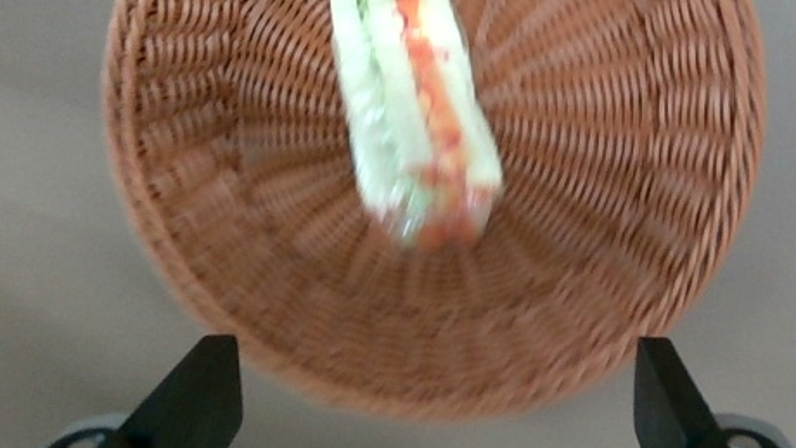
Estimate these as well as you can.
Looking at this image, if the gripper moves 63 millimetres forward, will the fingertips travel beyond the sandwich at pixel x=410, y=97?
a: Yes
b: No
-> b
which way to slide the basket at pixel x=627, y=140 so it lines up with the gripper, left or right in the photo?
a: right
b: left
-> b
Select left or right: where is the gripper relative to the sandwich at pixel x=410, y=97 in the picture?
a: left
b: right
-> b
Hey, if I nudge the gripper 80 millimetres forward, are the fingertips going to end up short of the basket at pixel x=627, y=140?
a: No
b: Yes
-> b
